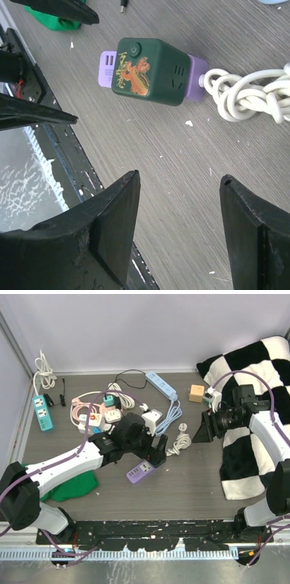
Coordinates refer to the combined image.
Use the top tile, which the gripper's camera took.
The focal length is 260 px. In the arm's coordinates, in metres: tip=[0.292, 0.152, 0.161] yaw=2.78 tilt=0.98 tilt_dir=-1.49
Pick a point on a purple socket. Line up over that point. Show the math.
Purple socket: at (197, 69)
Spot straight below the gripper: (257, 162)
Gap right in the picture ≈ -0.059 m
Gap up in the picture ≈ 0.102 m
Picture right, in the arm's axes = (cos(yaw), sin(yaw)) = (cos(2.78), sin(2.78)) = (-0.935, 0.354)
Picture up, in the arm's axes = (-sin(yaw), cos(yaw)) = (-0.354, -0.935)
Move = gap right × picture right + gap up × picture up = -0.059 × (-0.935, 0.354) + 0.102 × (-0.354, -0.935) = (0.019, -0.116) m
Target = tip + move = (0.292, 0.152) + (0.019, -0.116) = (0.311, 0.036) m
Length of the move = √(0.019² + (-0.116)²) = 0.118 m
Lined up already (within 0.02 m)? 0.118 ≥ 0.02, so no
